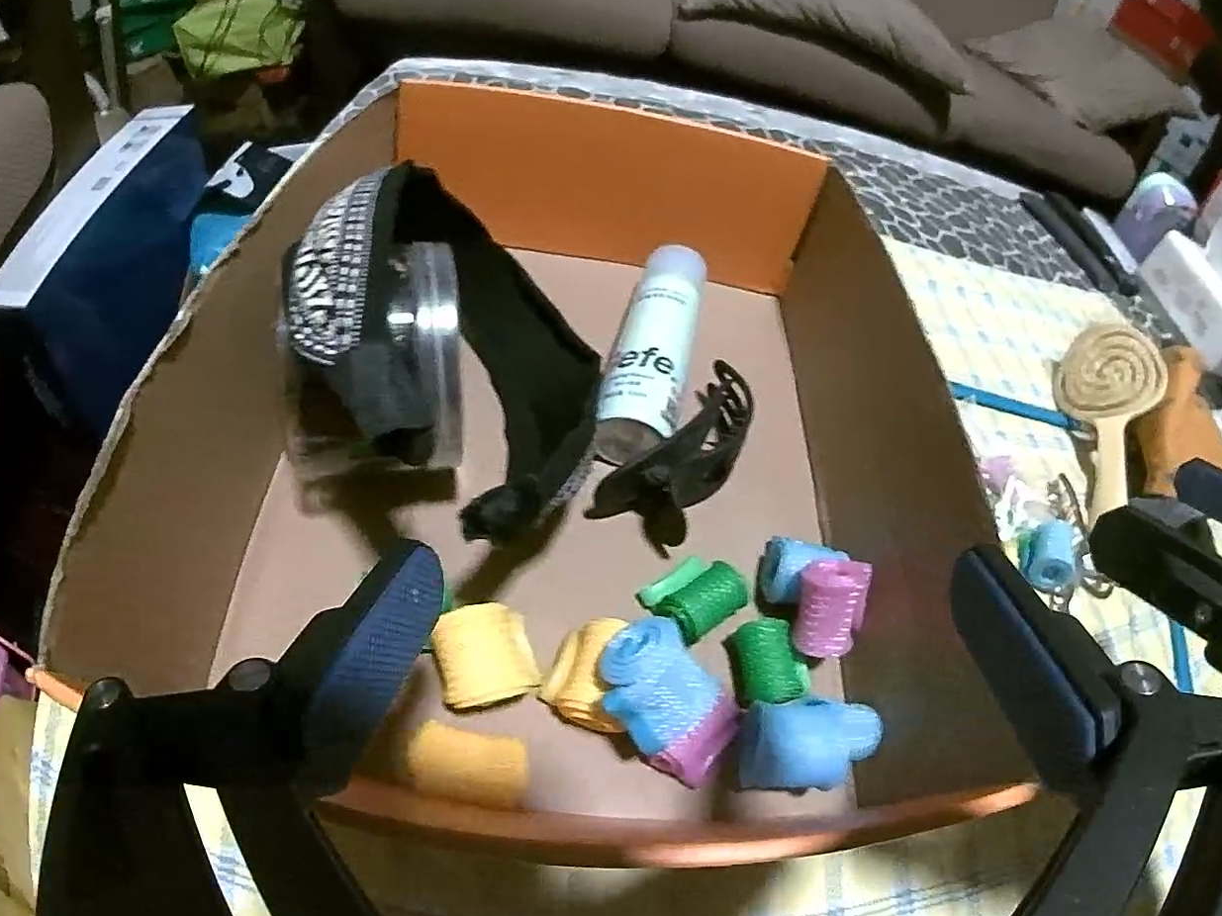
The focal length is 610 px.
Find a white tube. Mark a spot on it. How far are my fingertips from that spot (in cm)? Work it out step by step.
Where the fingertips would meet: pixel (695, 530), depth: about 13.1 cm
White tube: pixel (648, 364), depth: about 25.0 cm
Forward = object depth - fingertip depth = 25.0 - 13.1 = 11.9 cm
Right of the fingertips: about -1.9 cm
Down from the fingertips: about -3.8 cm
Total distance = sqrt(forward^2 + right^2 + down^2) = sqrt(11.9^2 + (-1.9)^2 + (-3.8)^2) = 12.6 cm
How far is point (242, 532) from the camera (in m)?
0.172
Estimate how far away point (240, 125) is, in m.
0.928
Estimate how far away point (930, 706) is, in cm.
16.3
